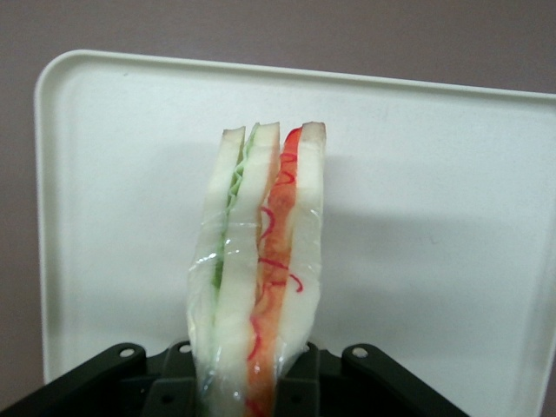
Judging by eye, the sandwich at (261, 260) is 0.115 m from the camera.
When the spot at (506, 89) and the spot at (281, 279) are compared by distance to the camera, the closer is the spot at (281, 279).
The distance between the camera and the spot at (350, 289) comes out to 0.249 m.
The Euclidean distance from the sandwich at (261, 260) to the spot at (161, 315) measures 0.170 m.
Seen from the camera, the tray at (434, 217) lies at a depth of 0.241 m.
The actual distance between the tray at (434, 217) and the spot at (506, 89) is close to 0.098 m.
